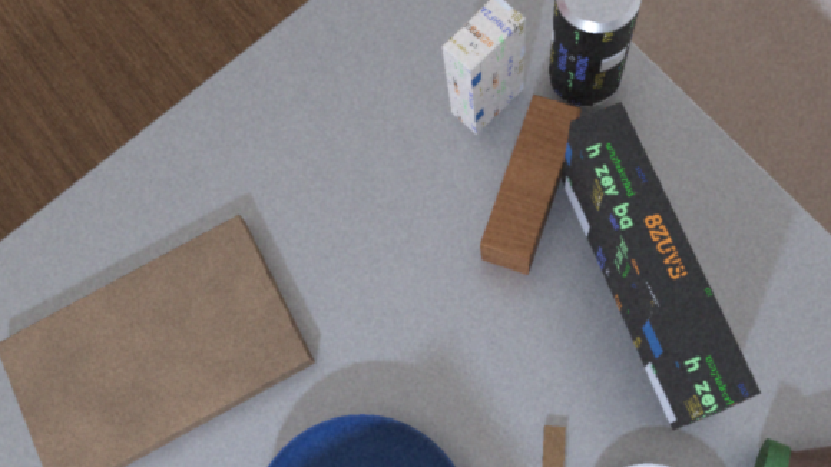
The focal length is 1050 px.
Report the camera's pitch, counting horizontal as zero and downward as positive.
75°.
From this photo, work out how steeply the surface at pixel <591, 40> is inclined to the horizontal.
90°.
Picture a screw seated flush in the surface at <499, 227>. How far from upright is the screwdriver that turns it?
0°.
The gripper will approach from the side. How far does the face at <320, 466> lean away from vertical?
58°.
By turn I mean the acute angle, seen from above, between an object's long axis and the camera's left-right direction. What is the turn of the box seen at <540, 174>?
70°.
